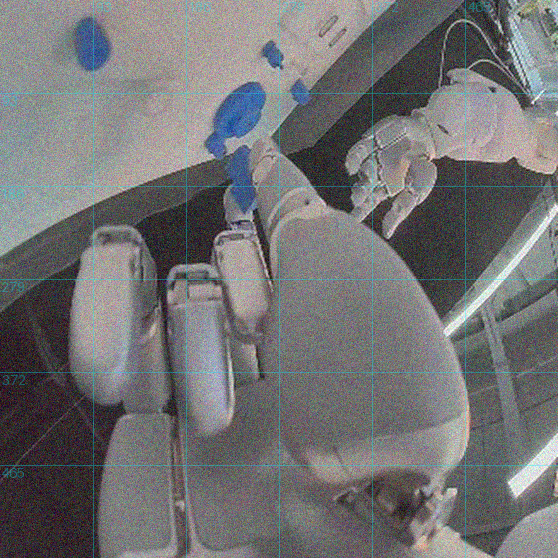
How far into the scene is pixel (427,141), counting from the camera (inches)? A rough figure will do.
9 inches
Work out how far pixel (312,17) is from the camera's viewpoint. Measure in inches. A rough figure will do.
6 inches
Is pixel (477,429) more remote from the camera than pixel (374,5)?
yes
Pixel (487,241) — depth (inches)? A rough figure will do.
39 inches
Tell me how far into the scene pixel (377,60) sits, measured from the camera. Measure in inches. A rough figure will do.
14 inches
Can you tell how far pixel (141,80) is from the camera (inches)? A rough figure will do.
4 inches
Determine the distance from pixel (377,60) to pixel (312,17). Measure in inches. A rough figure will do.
13 inches
